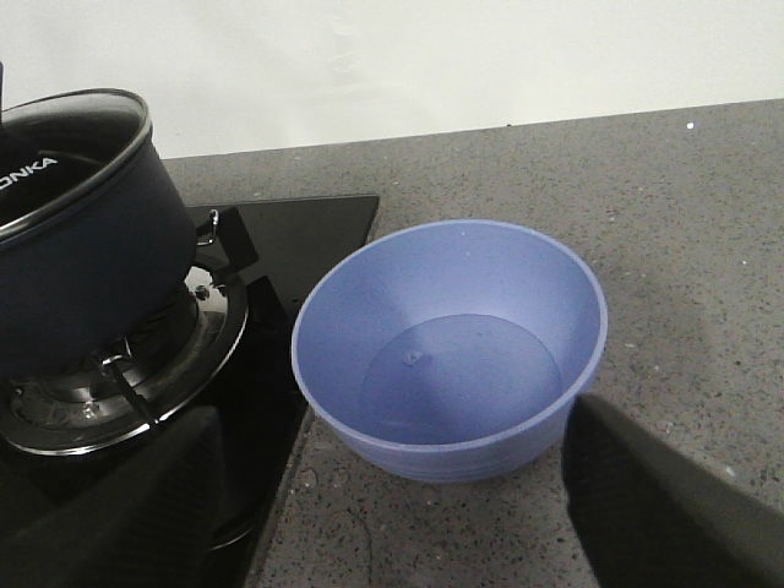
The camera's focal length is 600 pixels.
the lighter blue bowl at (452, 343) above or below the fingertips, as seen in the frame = Above.
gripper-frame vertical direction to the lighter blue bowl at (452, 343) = Down.
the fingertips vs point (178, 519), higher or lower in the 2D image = Higher.
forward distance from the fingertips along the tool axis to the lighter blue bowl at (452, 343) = 214 millimetres.
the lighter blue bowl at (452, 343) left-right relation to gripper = Right.
